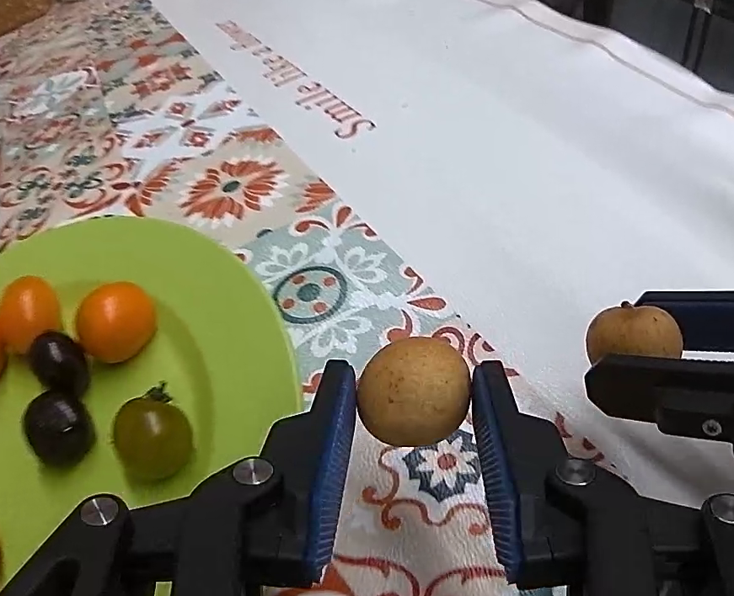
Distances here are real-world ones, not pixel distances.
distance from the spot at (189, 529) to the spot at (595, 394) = 11.0 cm
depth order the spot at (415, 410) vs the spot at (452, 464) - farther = The spot at (452, 464)
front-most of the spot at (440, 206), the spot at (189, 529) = The spot at (189, 529)
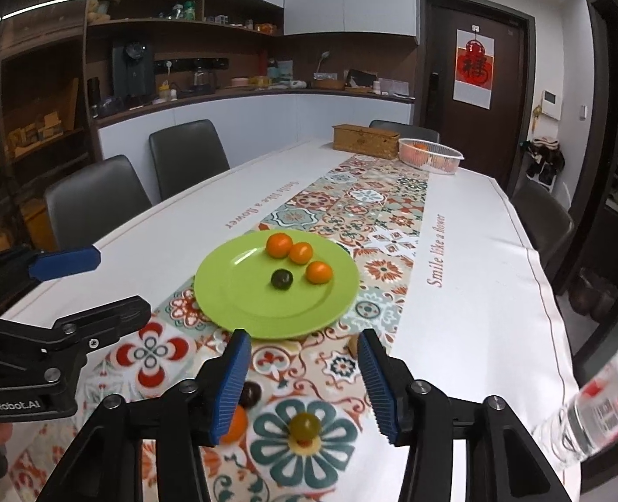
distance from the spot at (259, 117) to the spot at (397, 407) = 177.4 cm
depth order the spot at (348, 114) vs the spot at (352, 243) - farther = The spot at (348, 114)
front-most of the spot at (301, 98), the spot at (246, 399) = The spot at (246, 399)
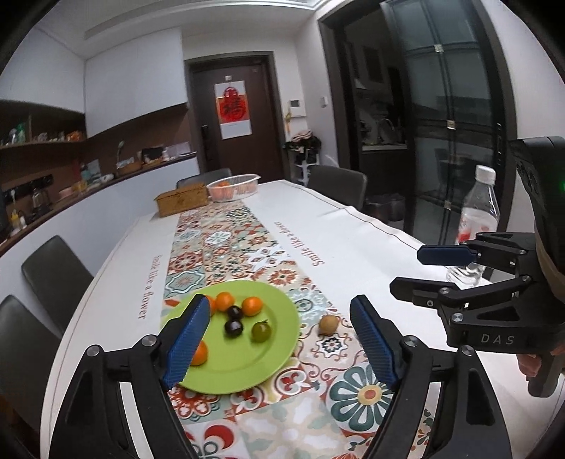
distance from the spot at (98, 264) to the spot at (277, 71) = 248.0 cm
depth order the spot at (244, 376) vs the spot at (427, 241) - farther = The spot at (427, 241)
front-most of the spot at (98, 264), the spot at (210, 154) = The spot at (98, 264)
